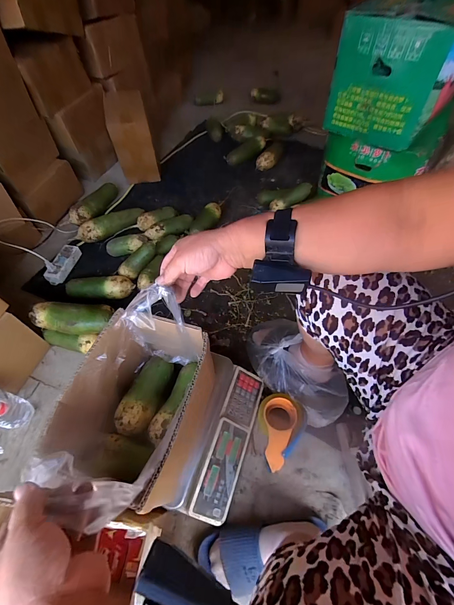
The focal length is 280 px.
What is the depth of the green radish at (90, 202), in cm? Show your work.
Edges: (69, 222), (118, 188)
Real span ≈ 21.9 cm
Span in pixels = sqrt((118 - 69)^2 + (222 - 188)^2) = 60 px
Depth = focal length * real span / span in pixels = 280 * 21.9 / 60 = 102.2 cm
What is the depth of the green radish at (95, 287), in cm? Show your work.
Edges: (65, 287), (135, 287)
Real span ≈ 21.3 cm
Span in pixels = 135 - 65 = 70 px
Depth = focal length * real span / span in pixels = 280 * 21.3 / 70 = 85.2 cm
